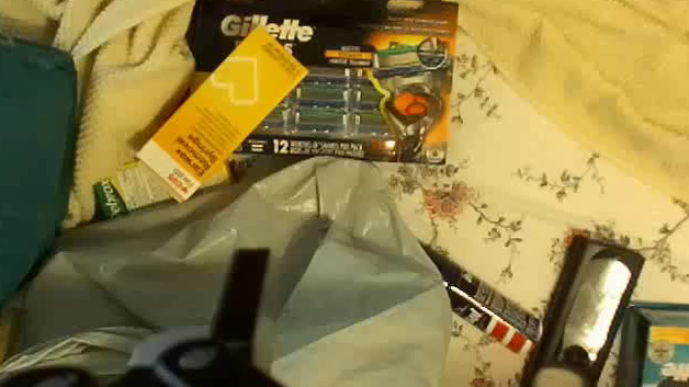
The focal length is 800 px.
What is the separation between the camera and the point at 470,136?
0.65 m

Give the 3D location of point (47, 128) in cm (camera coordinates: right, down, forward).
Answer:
(-18.8, -4.1, 50.9)

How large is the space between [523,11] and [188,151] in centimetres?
26.9

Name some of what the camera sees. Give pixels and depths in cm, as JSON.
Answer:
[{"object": "razor pack", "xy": [362, 111], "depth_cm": 61.8}]

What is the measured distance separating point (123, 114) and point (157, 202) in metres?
0.07

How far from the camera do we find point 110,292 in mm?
568

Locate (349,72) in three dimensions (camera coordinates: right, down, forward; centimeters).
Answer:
(0.4, -9.2, 61.3)

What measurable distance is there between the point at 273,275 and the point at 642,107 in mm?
310

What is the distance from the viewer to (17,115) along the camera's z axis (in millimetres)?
467

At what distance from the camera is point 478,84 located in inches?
25.23

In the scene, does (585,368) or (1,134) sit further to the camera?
(585,368)

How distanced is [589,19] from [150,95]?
12.83 inches

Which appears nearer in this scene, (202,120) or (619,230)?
(202,120)

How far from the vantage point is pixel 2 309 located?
1.795 feet

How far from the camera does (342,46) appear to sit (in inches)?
23.96

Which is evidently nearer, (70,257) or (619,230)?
(70,257)

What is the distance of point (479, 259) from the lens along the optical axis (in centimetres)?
66.8

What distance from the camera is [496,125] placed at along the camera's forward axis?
0.65 meters
